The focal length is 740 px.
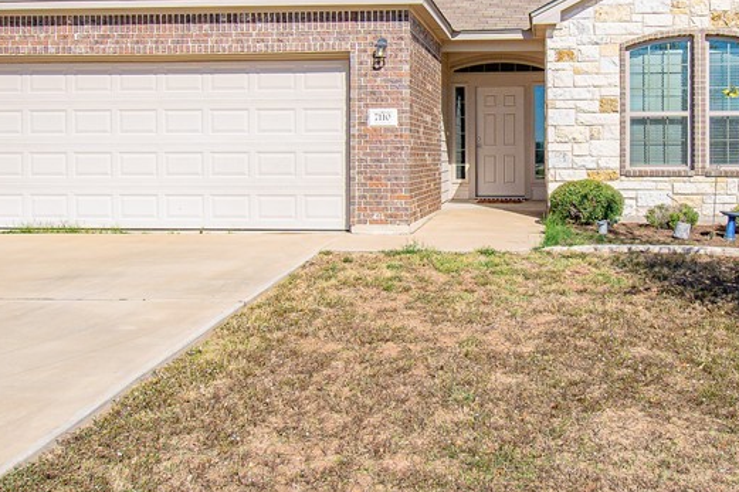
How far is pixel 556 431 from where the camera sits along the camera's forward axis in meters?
3.76

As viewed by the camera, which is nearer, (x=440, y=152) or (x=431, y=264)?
(x=431, y=264)

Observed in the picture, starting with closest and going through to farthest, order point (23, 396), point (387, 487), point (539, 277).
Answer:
point (387, 487) < point (23, 396) < point (539, 277)

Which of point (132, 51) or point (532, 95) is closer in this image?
point (132, 51)

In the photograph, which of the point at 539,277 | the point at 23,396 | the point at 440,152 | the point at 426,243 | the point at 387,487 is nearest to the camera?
the point at 387,487

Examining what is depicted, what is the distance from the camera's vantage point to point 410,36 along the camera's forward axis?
32.3 ft

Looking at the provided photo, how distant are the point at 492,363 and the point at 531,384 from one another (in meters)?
0.43

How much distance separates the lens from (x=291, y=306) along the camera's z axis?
20.7ft

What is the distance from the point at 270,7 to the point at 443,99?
13.1ft

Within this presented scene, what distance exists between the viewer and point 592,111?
1025cm

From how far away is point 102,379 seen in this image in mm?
4730

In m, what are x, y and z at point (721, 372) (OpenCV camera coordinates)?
(2.17, 0.78, 4.42)

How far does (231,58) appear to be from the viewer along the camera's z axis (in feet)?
34.2

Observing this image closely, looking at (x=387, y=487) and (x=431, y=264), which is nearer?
(x=387, y=487)

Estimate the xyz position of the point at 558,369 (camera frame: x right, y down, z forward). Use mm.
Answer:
(1187, 763, 4614)

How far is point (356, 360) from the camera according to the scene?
495 centimetres

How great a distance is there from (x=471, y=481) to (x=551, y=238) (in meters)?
6.01

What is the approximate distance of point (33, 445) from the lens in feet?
12.7

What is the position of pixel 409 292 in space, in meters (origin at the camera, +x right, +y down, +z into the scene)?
(0.38, 0.40, 6.68)

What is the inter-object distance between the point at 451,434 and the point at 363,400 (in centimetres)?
66

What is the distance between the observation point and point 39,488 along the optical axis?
138 inches

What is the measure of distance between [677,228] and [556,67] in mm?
2940

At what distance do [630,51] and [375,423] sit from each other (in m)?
7.98
